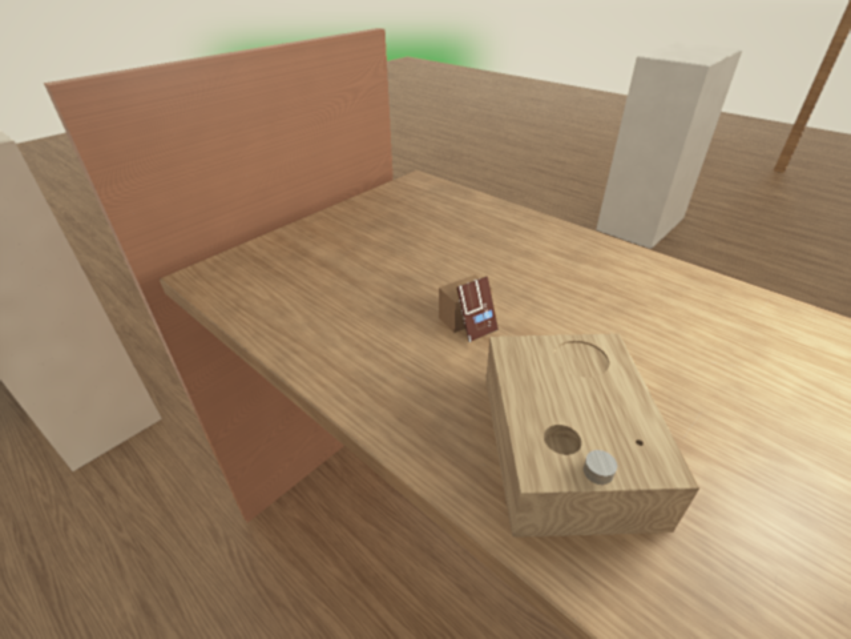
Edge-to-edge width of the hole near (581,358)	5 cm
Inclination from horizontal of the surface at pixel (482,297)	65 deg
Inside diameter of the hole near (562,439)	3 cm
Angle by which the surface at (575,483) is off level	1 deg
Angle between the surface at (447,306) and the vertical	1 deg
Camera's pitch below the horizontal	38 deg
